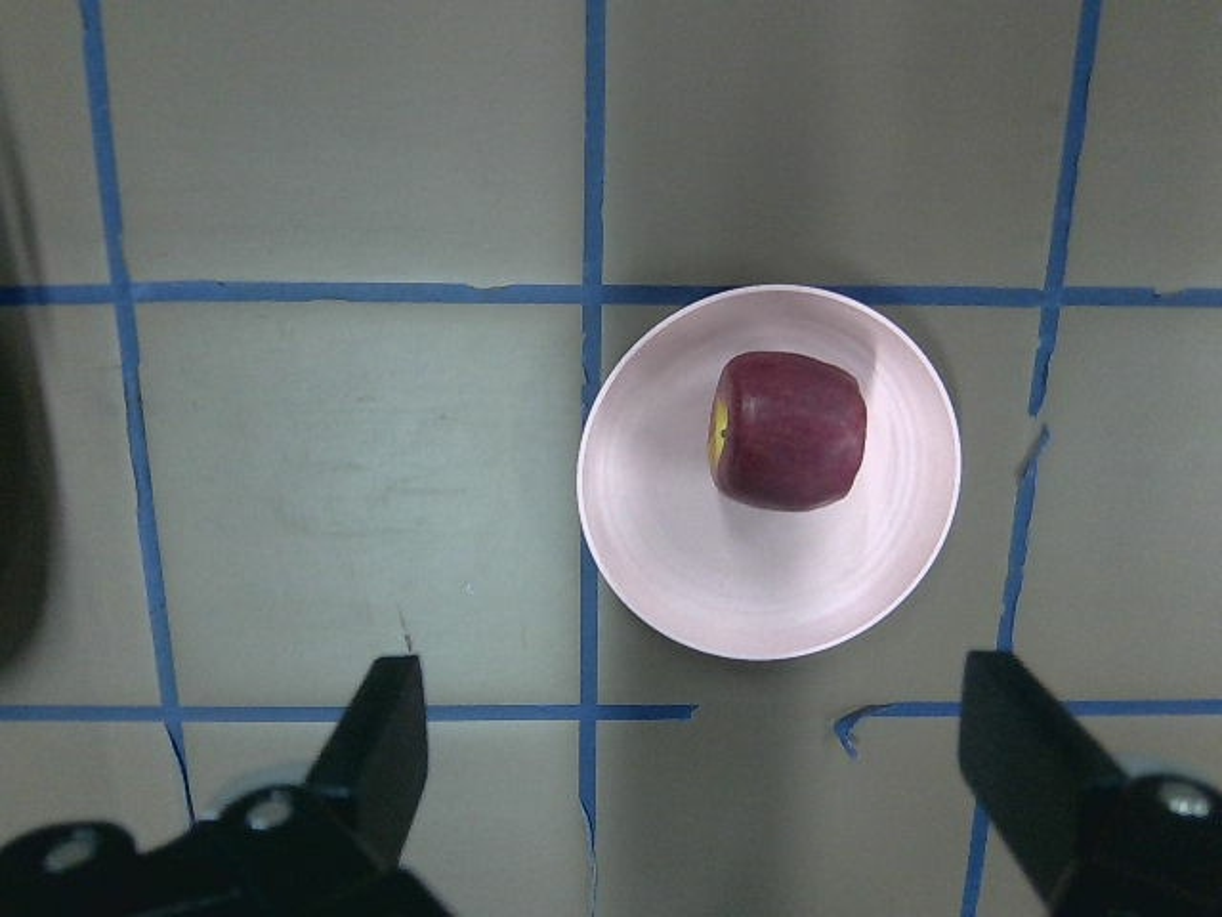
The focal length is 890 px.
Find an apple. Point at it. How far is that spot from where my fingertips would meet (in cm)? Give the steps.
Where the fingertips would meet: pixel (690, 672), depth ≈ 15.9 cm
Apple: pixel (787, 421), depth ≈ 39.9 cm
Forward = object depth − fingertip depth = 39.9 − 15.9 = 24.0 cm
Right of the fingertips ≈ 6.0 cm
Down from the fingertips ≈ -5.4 cm
Straight-line distance = √(forward² + right² + down²) = √(24.0² + 6.0² + (-5.4)²) = 25.3 cm
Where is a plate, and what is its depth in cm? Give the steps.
Pixel: (739, 581)
Edge pixels: (577, 471), (959, 471)
Span in pixels = 959 − 577 = 382 px
True span ≈ 19.7 cm
Depth = focal length × true span ÷ span in pixels = 890 × 19.7 ÷ 382 = 45.9 cm
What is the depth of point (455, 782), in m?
0.531
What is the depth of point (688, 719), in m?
0.524
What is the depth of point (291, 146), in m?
0.439
